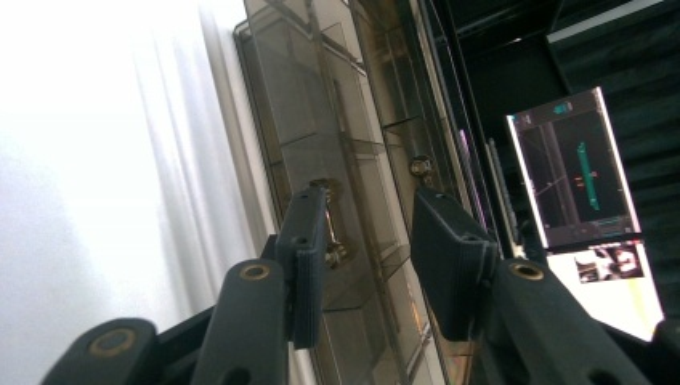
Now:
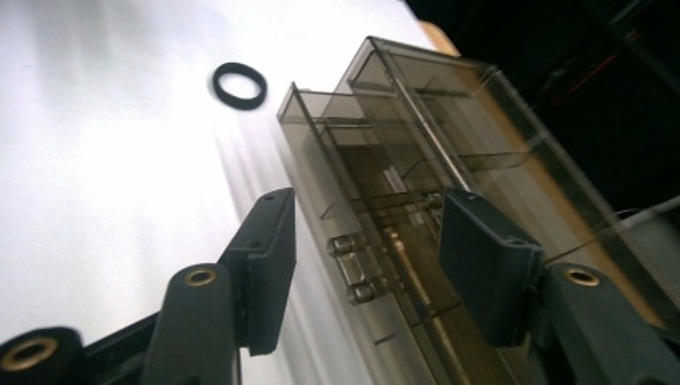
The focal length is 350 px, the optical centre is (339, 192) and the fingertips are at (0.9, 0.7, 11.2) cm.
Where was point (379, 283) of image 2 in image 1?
[349, 244]
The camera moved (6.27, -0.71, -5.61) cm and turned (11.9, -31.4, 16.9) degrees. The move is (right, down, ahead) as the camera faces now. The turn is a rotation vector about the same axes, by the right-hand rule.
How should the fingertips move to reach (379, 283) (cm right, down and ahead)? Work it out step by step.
In image 1: (349, 244)
Lens distortion: small
Corrected for the turn = (349, 244) rotated by (-11.9, 31.4, -16.9) degrees = (606, 302)
Parallax in x = 606 − 379 = 227 px
Pixels from centre = 606 − 339 = 267 px
Depth = (focal length × move right − pixels from centre × move ahead) ÷ parallax = (350 × 6.27 − 267 × (-5.61)) ÷ 227 = (2194.5 − (-1497.87)) ÷ 227 = 3692.37 ÷ 227 = 16.3 cm
Right of the camera = (x − centre x) × depth ÷ focal length = (379 − 339) × 16.3 ÷ 350 = 1.9 cm
Down from the camera = (y − centre y) × depth ÷ focal length = (283 − 192) × 16.3 ÷ 350 = 4.2 cm
Offset = (right, down, depth) − fingertips = (1.9, 4.2, 16.3) − (0.9, 0.7, 11.2) = (1.0, 3.5, 5.1) cm
Between the fingers? no
